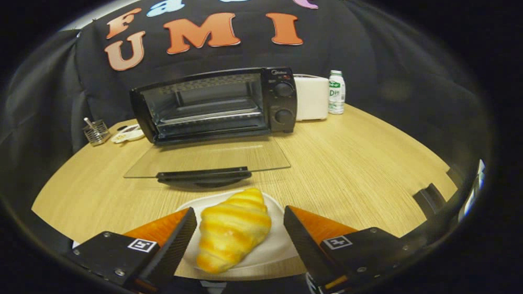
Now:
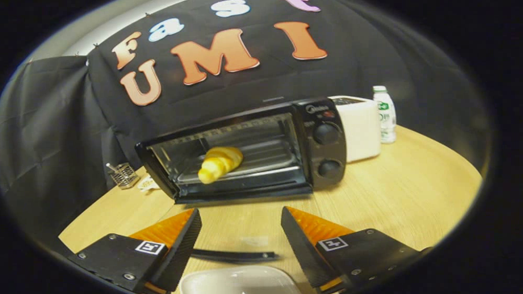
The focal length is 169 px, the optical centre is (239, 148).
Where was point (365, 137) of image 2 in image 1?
[315, 103]
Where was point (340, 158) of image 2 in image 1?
[292, 110]
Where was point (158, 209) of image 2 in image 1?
[133, 156]
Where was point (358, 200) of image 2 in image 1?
[306, 146]
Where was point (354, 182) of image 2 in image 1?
[305, 135]
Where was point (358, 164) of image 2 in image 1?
[307, 123]
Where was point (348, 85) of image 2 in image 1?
[314, 69]
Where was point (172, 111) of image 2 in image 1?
[151, 76]
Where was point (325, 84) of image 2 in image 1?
[293, 66]
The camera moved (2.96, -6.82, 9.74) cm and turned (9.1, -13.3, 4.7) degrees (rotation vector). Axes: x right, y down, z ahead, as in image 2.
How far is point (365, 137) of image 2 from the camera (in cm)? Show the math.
Same point in image 1: (315, 103)
Lens distortion: too large to triangulate
Estimated depth ≈ 29.0 cm
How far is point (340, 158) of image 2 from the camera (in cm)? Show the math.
Same point in image 1: (292, 110)
Lens distortion: too large to triangulate
Estimated depth ≈ 23.5 cm
